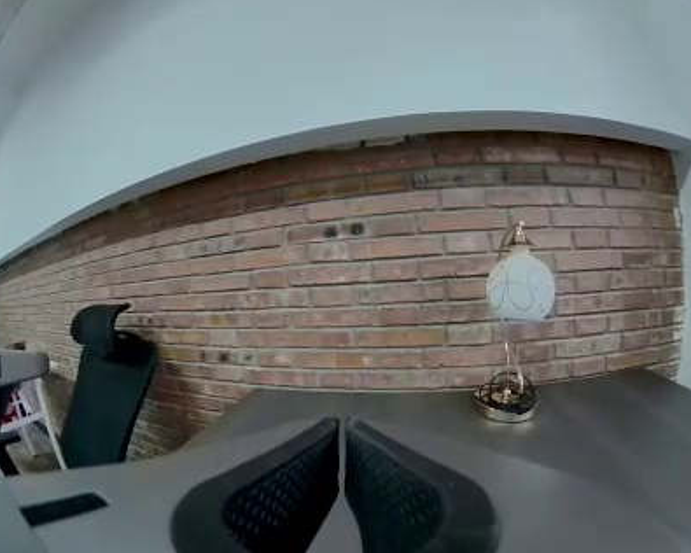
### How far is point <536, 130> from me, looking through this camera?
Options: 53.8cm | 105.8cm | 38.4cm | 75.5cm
53.8cm

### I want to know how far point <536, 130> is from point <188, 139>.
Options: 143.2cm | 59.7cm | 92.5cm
92.5cm

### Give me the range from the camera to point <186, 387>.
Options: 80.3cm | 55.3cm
80.3cm

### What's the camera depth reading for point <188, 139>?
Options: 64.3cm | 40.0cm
64.3cm

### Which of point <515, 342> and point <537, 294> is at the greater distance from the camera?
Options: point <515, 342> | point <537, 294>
point <515, 342>

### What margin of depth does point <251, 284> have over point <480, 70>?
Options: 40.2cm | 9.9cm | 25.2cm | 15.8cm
25.2cm

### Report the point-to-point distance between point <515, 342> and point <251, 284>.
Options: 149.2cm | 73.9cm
73.9cm

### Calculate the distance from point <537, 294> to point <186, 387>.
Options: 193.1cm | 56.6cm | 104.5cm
104.5cm

